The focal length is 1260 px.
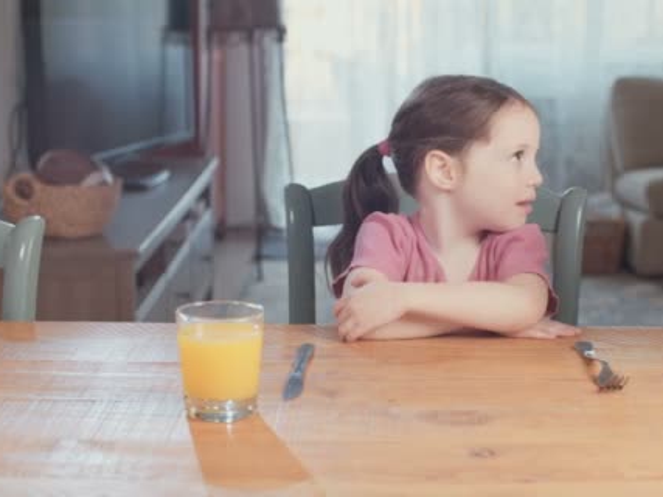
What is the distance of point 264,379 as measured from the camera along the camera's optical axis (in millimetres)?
1225

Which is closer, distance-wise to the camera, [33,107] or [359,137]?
[33,107]

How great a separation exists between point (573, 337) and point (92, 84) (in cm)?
234

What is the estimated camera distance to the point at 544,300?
144 cm

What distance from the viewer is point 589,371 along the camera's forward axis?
4.10 feet

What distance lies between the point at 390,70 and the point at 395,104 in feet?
0.50

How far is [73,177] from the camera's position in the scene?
2.87 m

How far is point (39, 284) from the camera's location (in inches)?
106

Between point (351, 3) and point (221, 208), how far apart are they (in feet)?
3.61

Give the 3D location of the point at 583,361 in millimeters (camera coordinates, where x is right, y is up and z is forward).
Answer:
(260, -116, 1290)

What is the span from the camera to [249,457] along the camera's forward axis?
100 cm

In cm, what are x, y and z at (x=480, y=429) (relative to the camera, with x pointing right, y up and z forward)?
(13, -15, 107)

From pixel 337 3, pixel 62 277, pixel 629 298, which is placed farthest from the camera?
pixel 337 3

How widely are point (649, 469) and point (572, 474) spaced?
64 mm

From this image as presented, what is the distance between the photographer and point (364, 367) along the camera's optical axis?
4.16 ft

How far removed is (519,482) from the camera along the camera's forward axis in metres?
0.95

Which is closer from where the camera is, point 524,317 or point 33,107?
point 524,317

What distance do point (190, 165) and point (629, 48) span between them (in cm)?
227

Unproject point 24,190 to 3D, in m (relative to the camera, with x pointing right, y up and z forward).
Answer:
(-0.68, 0.13, 2.80)

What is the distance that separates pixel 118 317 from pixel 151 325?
127 cm

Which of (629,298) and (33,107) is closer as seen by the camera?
(33,107)

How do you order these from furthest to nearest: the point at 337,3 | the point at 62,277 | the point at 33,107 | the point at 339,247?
the point at 337,3
the point at 33,107
the point at 62,277
the point at 339,247

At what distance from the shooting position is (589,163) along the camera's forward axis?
561 centimetres
